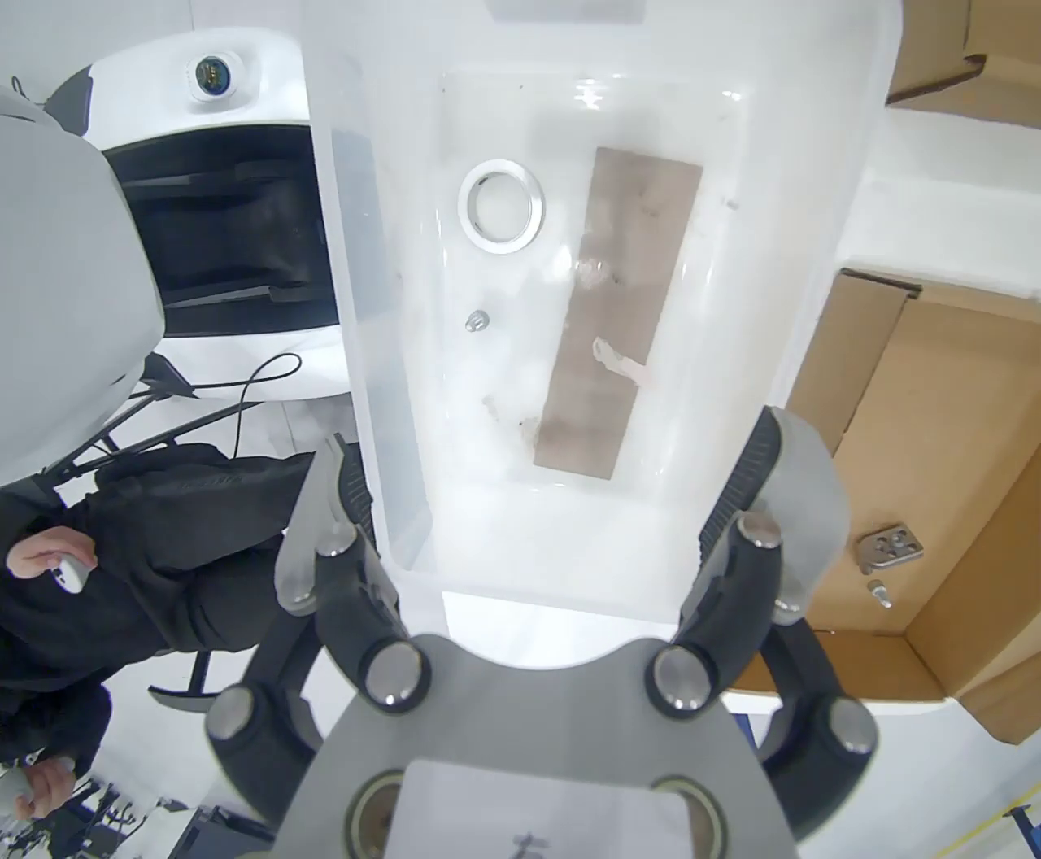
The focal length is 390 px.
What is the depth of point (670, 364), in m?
0.26
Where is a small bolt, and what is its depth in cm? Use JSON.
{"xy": [475, 320], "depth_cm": 25.2}
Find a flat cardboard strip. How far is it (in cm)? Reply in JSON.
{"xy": [642, 212], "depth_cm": 22.3}
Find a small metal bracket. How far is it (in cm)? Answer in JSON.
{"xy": [892, 547], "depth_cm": 29.0}
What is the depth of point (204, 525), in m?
0.68
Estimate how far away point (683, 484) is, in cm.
30.5
